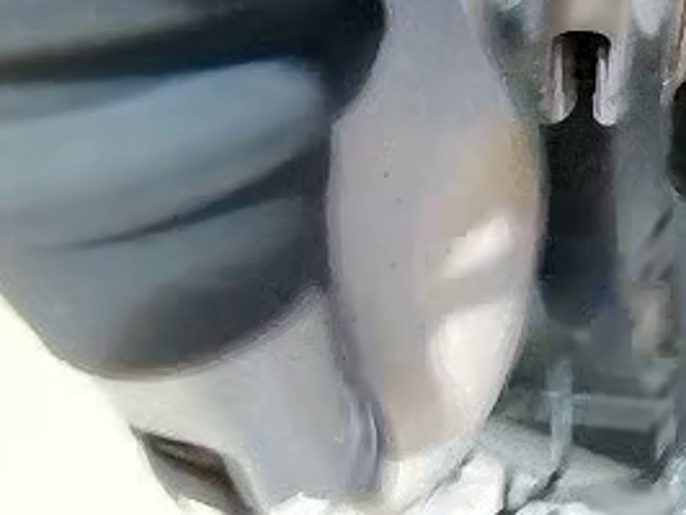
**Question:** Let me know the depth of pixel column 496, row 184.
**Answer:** Depth: 10.2 cm.

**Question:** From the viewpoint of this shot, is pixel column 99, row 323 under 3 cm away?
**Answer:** no

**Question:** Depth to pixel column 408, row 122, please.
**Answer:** About 9.0 cm.

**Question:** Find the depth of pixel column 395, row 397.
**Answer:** Depth: 10.7 cm.

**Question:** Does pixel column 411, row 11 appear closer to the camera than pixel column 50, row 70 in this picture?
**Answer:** no

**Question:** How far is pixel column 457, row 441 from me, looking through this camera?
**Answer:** 12.0 cm, roughly.

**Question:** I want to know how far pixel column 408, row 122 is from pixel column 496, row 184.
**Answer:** Around 1.8 cm.

